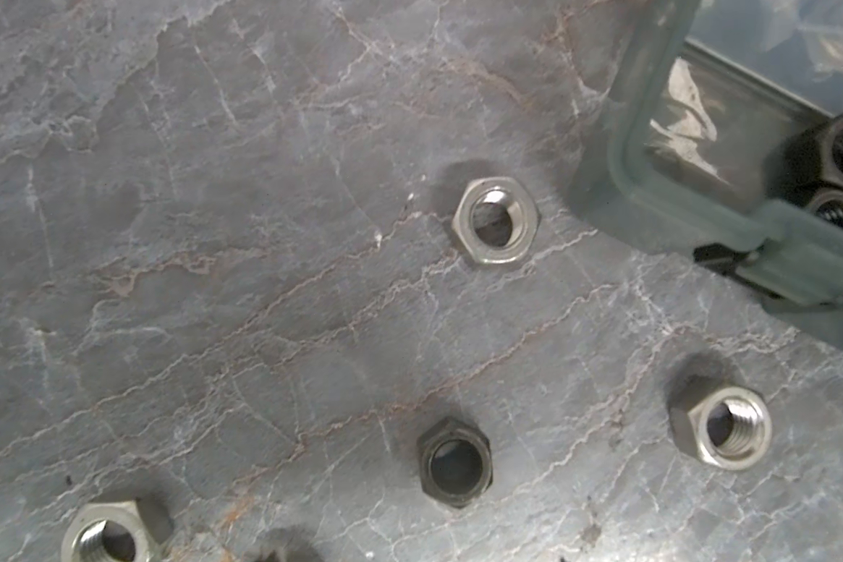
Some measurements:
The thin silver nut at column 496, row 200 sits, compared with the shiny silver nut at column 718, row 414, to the left in the photo.
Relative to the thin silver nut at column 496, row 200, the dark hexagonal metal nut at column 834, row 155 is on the right in the image.
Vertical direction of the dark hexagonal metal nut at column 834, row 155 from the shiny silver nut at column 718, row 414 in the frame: up
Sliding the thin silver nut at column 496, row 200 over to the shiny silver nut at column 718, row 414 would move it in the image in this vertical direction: down.
